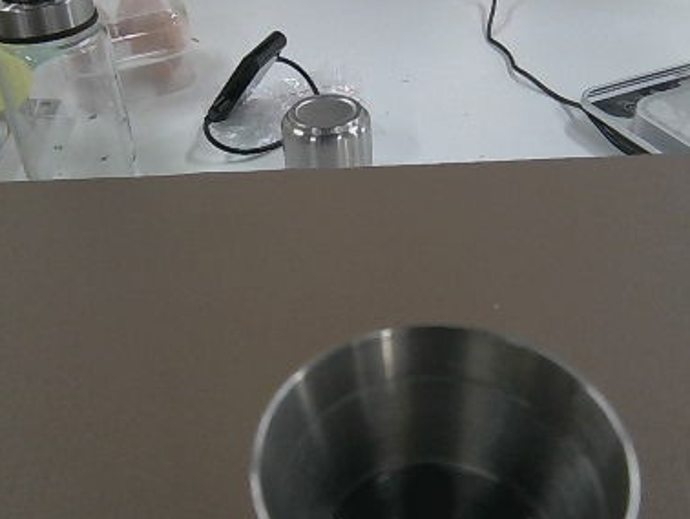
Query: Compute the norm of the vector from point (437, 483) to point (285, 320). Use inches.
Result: About 6.9in.
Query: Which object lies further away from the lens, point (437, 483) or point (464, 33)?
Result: Point (464, 33).
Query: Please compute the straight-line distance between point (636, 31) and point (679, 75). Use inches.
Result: About 5.2in.
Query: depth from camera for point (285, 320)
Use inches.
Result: About 12.0in.
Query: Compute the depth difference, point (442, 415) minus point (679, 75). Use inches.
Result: About -19.2in.
